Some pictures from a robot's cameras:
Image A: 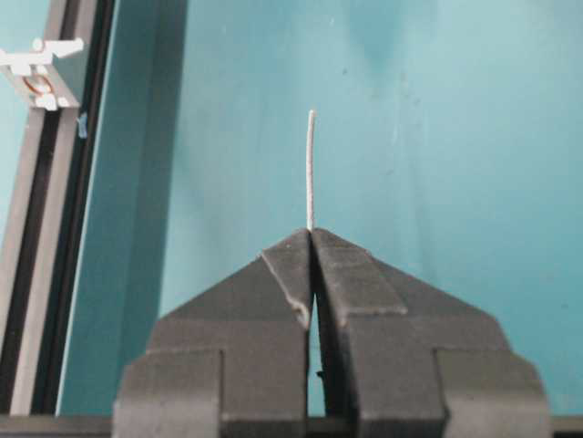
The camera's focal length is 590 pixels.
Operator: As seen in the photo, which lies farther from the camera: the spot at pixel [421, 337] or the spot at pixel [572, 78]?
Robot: The spot at pixel [572, 78].
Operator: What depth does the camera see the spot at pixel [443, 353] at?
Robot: 8 centimetres.
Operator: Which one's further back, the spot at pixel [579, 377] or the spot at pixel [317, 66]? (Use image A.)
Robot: The spot at pixel [317, 66].
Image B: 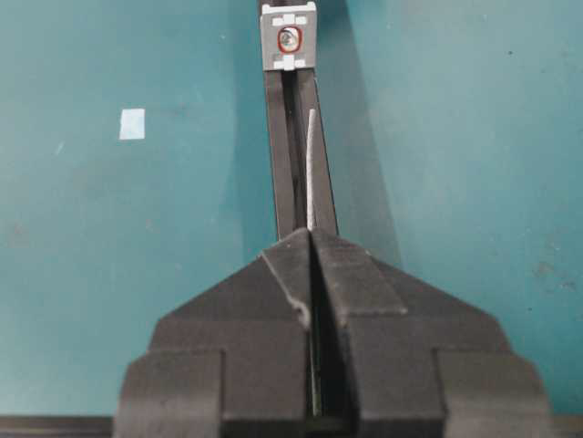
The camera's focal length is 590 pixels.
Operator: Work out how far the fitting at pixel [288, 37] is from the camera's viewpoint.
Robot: 22 centimetres.
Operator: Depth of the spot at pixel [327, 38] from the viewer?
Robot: 29 centimetres.
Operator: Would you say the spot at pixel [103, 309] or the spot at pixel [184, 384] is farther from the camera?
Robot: The spot at pixel [103, 309].
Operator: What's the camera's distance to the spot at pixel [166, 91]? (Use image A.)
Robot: 26 centimetres.
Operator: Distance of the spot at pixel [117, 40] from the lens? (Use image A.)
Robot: 28 centimetres.
